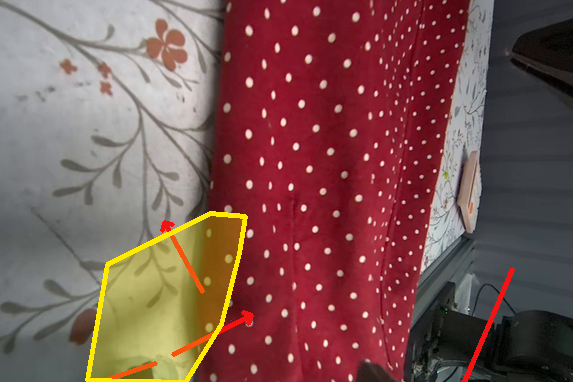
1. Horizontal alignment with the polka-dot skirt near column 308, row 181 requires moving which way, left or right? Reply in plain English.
Should be right.
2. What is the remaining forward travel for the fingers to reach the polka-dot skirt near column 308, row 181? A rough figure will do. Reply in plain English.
Looks like 7 cm.
